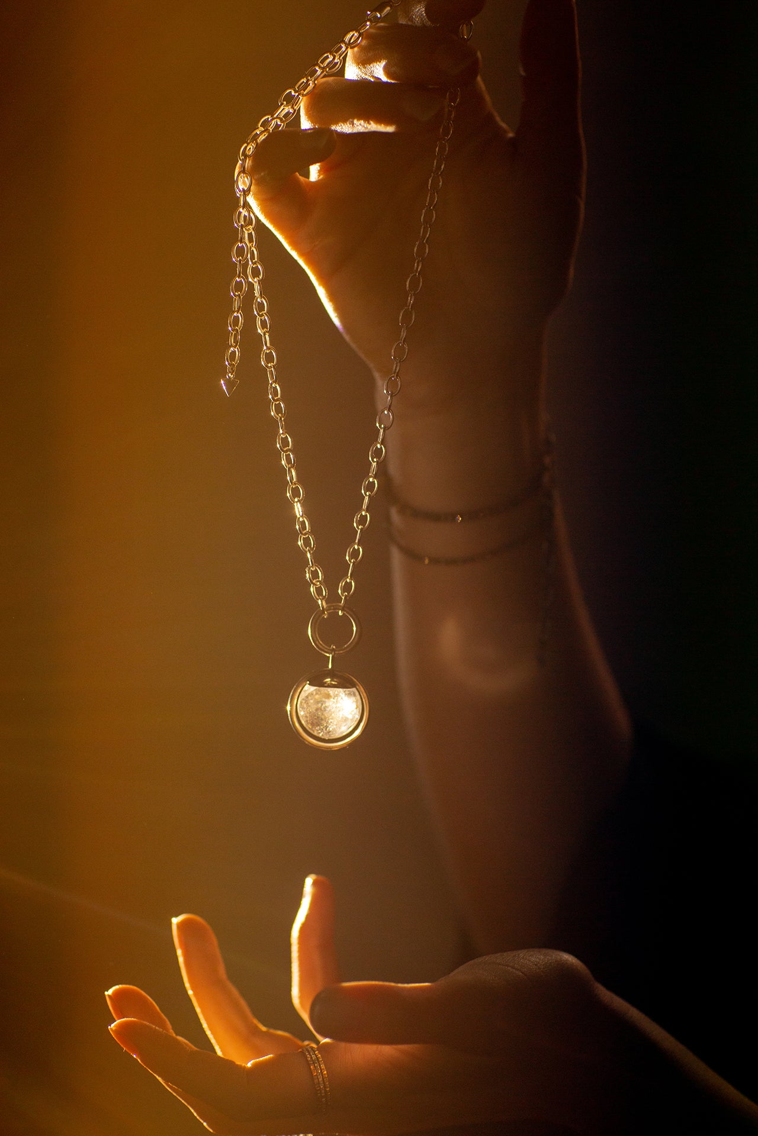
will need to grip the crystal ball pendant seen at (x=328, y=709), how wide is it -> approximately 2.9 cm
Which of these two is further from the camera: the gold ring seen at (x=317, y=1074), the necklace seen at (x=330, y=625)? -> the necklace
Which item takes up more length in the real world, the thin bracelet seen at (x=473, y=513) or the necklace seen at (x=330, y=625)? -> the necklace
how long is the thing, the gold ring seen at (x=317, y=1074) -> approximately 2.2 cm
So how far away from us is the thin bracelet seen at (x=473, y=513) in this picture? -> approximately 33.9 cm
